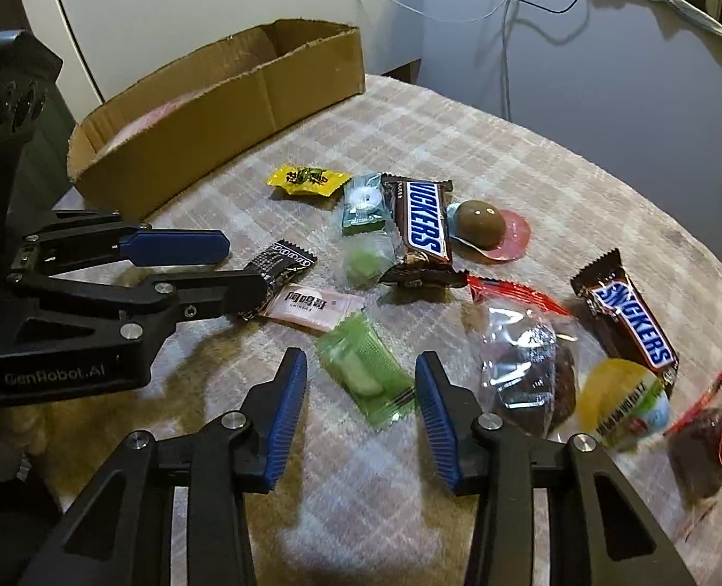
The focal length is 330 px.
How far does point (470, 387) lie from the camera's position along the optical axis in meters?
0.128

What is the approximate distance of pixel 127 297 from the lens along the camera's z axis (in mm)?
87

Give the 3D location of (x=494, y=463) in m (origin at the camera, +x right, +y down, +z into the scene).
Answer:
(0.031, 0.040, 0.065)

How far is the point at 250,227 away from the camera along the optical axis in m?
0.184

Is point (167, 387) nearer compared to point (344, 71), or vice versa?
point (167, 387)

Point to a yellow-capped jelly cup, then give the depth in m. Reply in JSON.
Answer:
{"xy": [623, 403], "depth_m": 0.096}

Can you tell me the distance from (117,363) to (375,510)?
10.1 cm

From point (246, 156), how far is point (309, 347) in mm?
163

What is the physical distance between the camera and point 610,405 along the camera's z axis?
10.1cm

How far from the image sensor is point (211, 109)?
7.01 inches

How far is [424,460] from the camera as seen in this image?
0.375ft

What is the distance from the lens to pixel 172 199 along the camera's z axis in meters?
0.207

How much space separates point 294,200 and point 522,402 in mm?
163

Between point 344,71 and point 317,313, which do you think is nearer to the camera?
point 317,313

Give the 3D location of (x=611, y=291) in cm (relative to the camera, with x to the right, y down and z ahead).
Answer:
(12.1, 0.1, 12.6)

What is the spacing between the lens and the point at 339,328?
13.8 centimetres

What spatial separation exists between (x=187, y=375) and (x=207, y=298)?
49mm

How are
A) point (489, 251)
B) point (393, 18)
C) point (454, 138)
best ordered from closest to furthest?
point (489, 251)
point (454, 138)
point (393, 18)

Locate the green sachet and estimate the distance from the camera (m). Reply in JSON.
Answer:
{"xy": [367, 372], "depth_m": 0.128}
